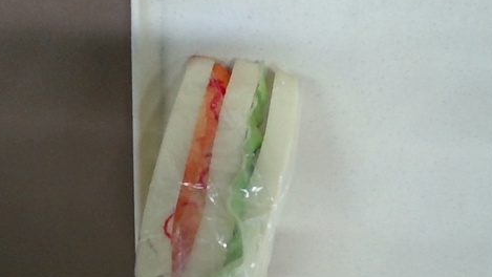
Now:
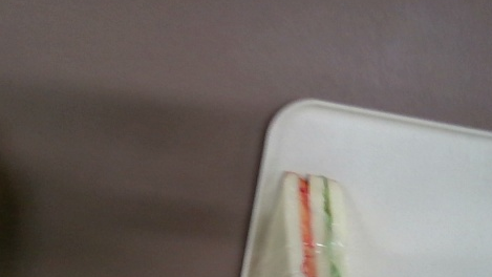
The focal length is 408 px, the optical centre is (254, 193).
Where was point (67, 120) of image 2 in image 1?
out of view
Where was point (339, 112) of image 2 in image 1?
out of view
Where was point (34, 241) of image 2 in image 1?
out of view
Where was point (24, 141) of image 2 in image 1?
out of view
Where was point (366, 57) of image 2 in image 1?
out of view
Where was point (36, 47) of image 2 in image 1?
out of view
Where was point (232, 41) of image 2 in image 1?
out of view
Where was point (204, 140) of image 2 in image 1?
out of view
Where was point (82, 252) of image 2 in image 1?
out of view
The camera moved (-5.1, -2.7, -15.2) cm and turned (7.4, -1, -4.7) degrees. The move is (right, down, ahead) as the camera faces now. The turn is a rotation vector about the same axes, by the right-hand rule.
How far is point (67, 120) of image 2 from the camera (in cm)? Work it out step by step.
Same point in image 1: out of view, so can't triangulate
Depth: about 33.7 cm
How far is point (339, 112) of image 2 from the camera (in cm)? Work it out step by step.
Same point in image 1: out of view, so can't triangulate
Depth: about 32.9 cm
